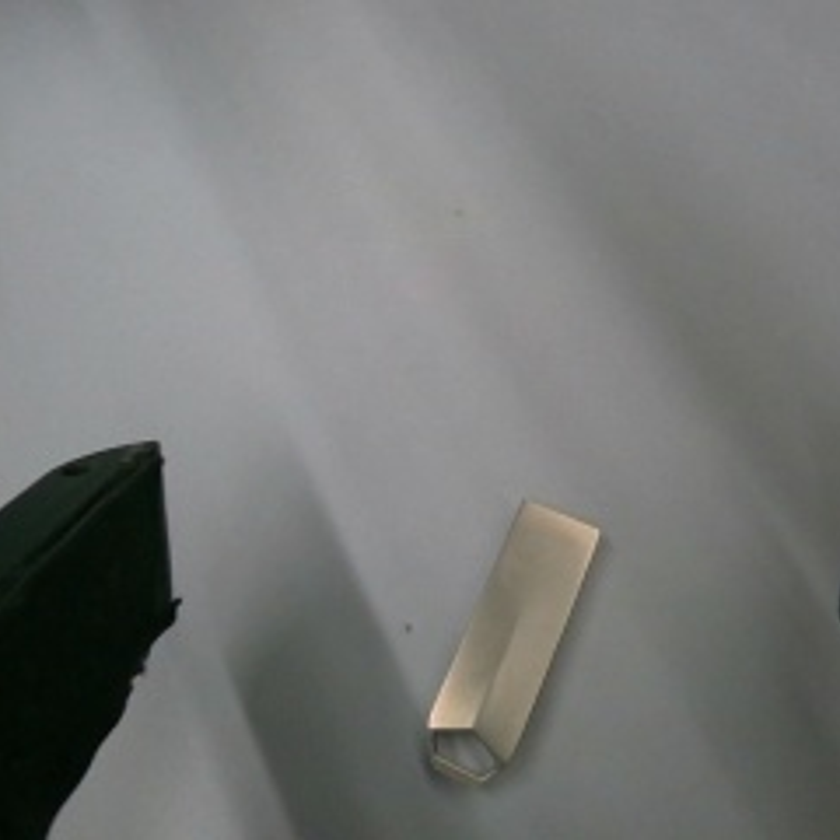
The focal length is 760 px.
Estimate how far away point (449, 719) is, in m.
0.10
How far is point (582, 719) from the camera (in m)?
0.10
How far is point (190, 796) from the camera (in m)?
0.10
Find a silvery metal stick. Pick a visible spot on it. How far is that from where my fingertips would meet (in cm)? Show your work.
Where the fingertips would meet: pixel (489, 464), depth ≈ 11.2 cm
Silvery metal stick: pixel (519, 638), depth ≈ 10.5 cm
Ahead = object depth − fingertip depth = 10.5 − 11.2 = -0.7 cm
Right of the fingertips ≈ 0.4 cm
Down from the fingertips ≈ 2.4 cm
Total distance = √(ahead² + right² + down²) = √((-0.7)² + 0.4² + 2.4²) = 2.5 cm
